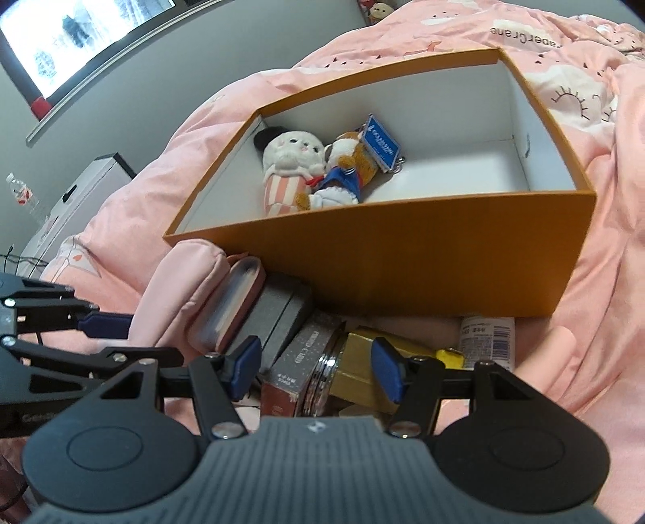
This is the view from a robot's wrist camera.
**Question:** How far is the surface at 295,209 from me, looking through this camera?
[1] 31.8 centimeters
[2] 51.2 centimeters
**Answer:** 1

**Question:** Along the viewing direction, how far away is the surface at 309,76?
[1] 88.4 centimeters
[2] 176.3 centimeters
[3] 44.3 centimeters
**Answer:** 3

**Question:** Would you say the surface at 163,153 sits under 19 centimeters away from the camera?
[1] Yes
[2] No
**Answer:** 2

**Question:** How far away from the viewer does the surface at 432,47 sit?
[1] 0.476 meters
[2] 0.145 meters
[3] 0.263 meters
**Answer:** 1

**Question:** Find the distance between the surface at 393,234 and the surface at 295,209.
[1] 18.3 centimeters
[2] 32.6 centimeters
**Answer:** 1

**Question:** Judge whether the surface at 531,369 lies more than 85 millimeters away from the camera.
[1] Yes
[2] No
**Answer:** 1

